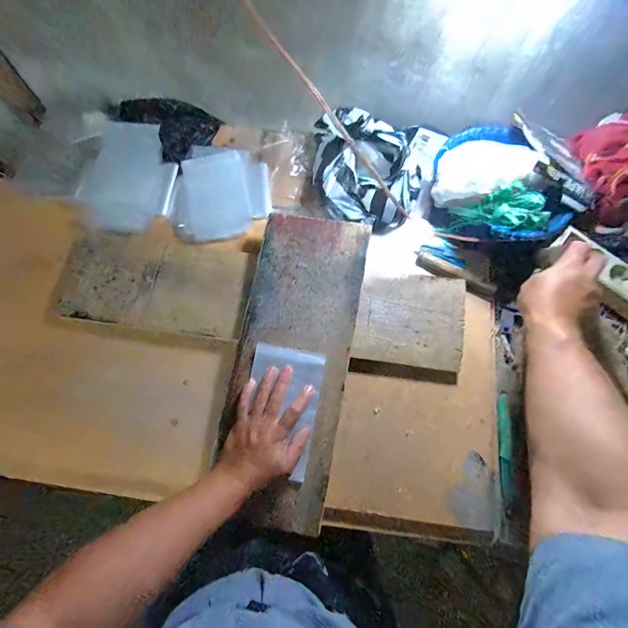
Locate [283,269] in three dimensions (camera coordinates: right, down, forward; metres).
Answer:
(-0.050, -0.075, 0.541)

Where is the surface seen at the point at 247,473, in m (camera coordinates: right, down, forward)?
(-0.088, 0.210, 0.428)

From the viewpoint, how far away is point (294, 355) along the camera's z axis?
0.512 m

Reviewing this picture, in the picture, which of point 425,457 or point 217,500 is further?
point 425,457

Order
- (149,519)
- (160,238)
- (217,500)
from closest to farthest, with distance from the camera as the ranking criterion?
(149,519)
(217,500)
(160,238)

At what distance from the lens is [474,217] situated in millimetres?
540

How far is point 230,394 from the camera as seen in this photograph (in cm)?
51.0

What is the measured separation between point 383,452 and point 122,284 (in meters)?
0.529

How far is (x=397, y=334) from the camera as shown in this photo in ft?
1.783

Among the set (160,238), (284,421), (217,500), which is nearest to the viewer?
(217,500)

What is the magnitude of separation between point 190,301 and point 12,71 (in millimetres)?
574

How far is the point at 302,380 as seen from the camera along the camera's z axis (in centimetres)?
49.5

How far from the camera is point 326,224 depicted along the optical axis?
55.0cm

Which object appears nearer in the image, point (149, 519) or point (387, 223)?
point (149, 519)

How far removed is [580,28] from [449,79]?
16.5 cm

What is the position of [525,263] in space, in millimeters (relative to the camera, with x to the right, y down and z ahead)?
(366, -87, 562)

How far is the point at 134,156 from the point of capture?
63.8cm

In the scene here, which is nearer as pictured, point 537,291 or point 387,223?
point 537,291

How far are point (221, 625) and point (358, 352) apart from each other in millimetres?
358

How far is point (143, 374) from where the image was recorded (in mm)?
540

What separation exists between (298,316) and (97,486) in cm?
40.8

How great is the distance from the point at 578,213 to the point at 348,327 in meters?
0.413

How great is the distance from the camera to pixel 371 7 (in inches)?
17.80
